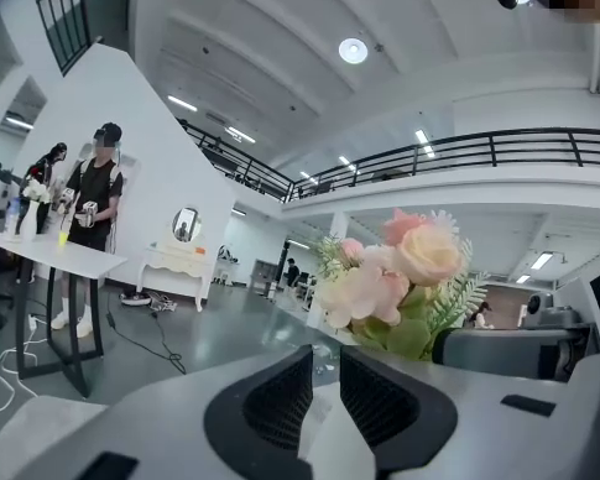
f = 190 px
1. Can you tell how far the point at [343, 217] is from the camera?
~3.74 m
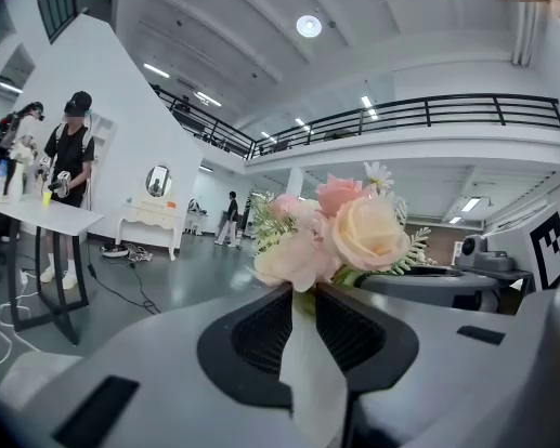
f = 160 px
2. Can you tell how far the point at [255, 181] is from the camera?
~6.54 m
